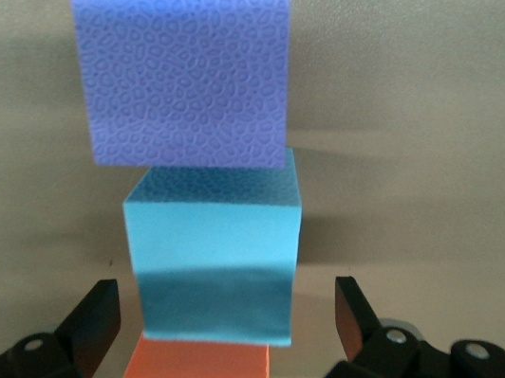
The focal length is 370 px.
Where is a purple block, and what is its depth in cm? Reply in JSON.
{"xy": [184, 56], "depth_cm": 9.7}
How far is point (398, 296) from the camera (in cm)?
20.1
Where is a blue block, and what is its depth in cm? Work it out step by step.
Location: (214, 255)
Edge pixels: (133, 269), (298, 246)
Size in pixels = √((298 − 133)² + (269 − 246)²) = 167 px
Physical size ≈ 5.9 cm
Distance from the camera = focal length × physical size / size in pixels = 370 × 5.9 / 167 = 13.1 cm
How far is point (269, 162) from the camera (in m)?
0.11
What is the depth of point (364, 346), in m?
0.10
